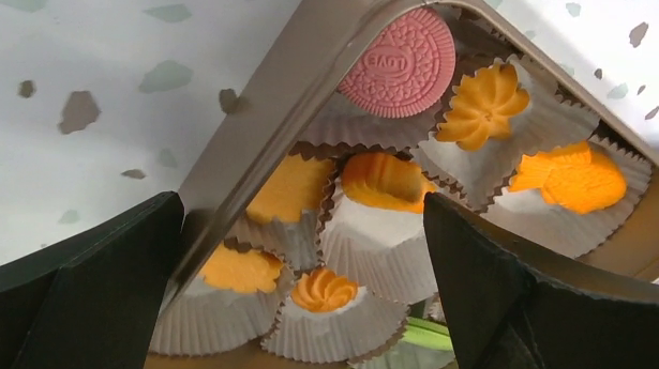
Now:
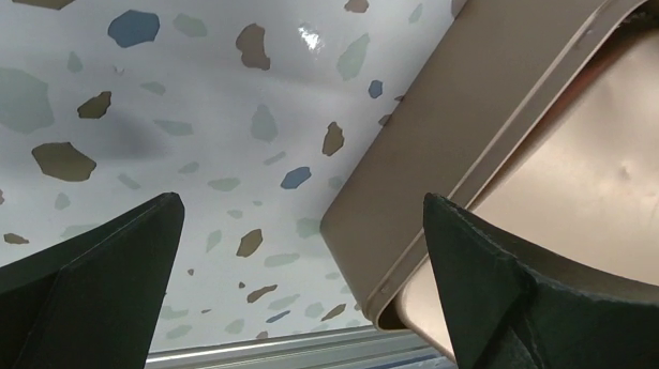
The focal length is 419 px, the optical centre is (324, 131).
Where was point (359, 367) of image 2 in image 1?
out of view
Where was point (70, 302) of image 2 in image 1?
on the gripper
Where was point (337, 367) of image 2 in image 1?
out of view
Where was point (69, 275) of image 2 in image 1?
on the gripper
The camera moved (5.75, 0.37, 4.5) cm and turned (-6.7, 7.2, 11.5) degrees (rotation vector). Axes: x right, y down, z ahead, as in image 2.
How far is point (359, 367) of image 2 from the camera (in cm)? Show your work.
Same point in image 1: out of view, so can't triangulate
Depth by eye ≈ 36.0 cm
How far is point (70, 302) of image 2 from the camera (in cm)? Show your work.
Same point in image 1: it moves with the camera, so can't triangulate
Depth by eye ≈ 7.9 cm
